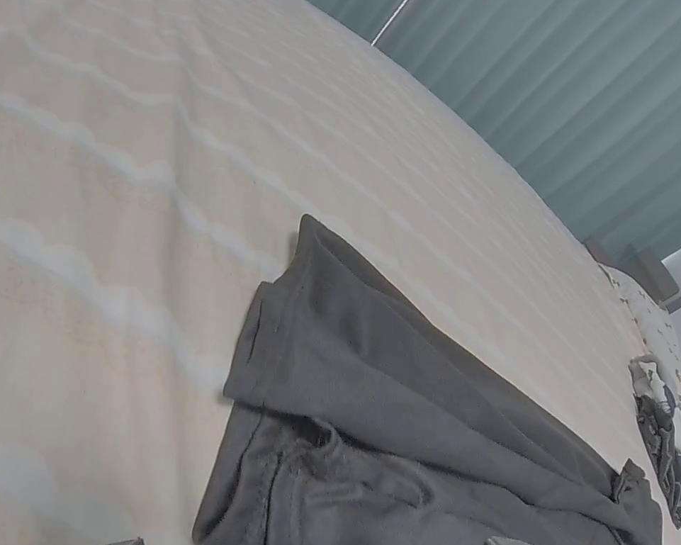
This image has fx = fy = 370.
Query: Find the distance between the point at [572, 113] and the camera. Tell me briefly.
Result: Estimated at 138.1 cm.
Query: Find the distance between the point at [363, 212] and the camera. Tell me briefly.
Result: Estimated at 30.9 cm.
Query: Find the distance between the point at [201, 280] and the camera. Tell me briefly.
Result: Estimated at 17.0 cm.
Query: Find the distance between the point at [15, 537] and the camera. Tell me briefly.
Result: Estimated at 6.1 cm.
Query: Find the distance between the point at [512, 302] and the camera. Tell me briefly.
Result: Estimated at 40.4 cm.
